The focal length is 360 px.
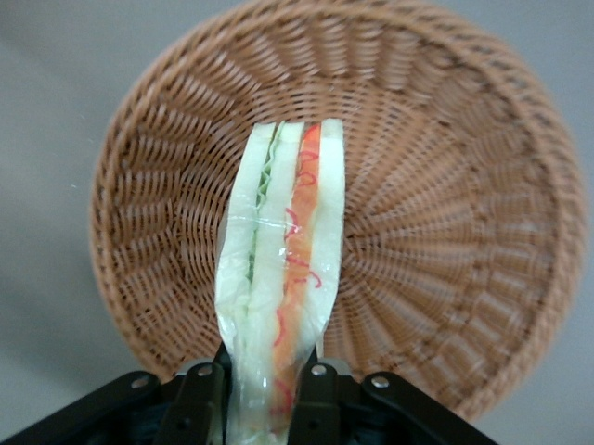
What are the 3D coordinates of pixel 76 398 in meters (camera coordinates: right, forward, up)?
(-0.204, 0.327, -0.156)

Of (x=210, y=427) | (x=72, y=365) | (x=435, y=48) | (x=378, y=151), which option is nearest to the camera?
(x=210, y=427)

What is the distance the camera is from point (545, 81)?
232 mm

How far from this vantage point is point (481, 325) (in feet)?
0.804

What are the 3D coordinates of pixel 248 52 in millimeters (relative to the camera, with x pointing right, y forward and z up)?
(-29, 202, 99)

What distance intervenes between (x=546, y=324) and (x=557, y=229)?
5.7 cm

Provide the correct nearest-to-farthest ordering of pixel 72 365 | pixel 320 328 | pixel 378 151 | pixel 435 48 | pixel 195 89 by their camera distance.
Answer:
pixel 320 328
pixel 435 48
pixel 195 89
pixel 378 151
pixel 72 365

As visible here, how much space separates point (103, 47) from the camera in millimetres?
247

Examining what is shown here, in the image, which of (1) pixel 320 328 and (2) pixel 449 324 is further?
(2) pixel 449 324

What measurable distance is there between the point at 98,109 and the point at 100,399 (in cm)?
22.4

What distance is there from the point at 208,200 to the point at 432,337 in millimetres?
192

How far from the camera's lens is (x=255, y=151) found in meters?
0.173

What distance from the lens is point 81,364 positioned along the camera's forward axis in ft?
1.041

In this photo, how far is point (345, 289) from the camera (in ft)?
0.872

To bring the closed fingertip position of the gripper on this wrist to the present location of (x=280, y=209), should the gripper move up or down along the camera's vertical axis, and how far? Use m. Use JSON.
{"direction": "up", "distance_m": 0.060}

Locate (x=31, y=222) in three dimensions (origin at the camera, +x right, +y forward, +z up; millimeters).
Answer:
(-214, 285, 4)

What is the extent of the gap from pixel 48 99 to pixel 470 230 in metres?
0.312

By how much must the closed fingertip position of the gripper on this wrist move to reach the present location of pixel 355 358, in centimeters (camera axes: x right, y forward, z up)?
(5.5, 11.5, -4.9)

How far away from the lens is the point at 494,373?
0.228 metres

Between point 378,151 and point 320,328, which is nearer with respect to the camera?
point 320,328

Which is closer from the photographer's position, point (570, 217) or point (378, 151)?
point (570, 217)

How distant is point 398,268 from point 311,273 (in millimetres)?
131

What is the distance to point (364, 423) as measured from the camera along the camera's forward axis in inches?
4.15

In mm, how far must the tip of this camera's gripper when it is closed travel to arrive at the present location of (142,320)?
129

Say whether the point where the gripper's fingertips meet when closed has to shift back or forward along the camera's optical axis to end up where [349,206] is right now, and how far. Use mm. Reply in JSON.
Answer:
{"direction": "forward", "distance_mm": 85}

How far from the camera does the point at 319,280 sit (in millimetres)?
143

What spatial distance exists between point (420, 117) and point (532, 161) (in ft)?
0.229
